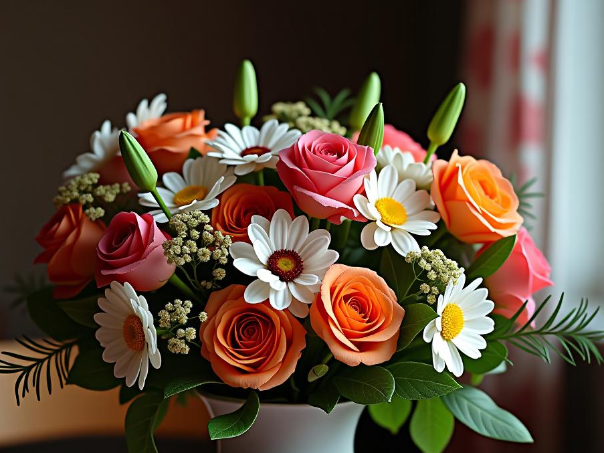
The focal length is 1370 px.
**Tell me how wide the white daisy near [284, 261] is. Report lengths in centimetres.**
7.4 centimetres

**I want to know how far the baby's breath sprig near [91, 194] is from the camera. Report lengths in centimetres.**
100.1 centimetres

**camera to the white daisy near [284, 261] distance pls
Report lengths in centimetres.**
92.7 centimetres

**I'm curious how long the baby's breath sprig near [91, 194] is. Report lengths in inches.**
2.1 inches

